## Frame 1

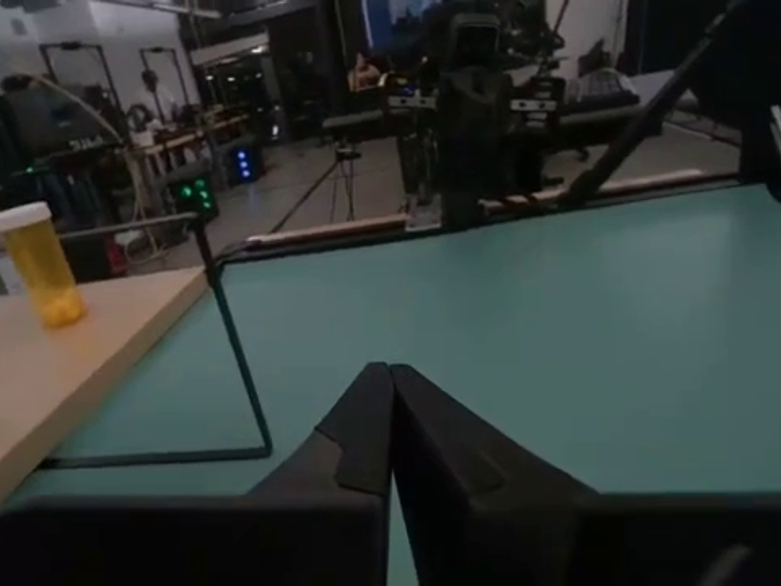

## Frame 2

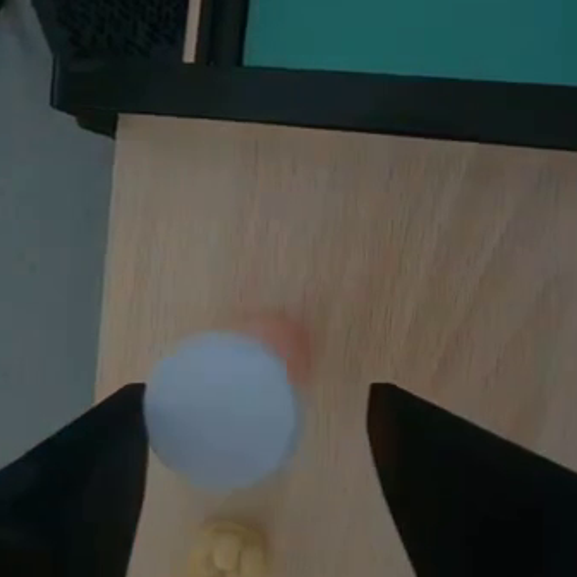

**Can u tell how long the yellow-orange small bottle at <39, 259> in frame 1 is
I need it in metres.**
Roughly 0.065 m.

